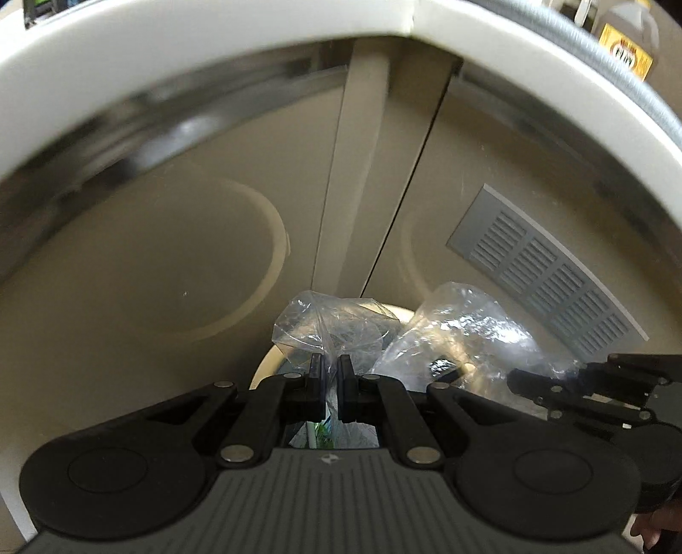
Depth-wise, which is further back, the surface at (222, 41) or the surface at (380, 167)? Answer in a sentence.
The surface at (380, 167) is more distant.

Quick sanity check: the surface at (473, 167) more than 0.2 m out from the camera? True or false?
True

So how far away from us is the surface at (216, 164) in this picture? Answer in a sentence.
It's about 0.137 m away.

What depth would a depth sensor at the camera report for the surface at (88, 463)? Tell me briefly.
Roughly 0.043 m.

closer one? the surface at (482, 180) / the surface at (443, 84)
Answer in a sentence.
The surface at (443, 84) is the nearer one.

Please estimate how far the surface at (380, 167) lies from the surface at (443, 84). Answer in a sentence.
That's roughly 0.113 m.

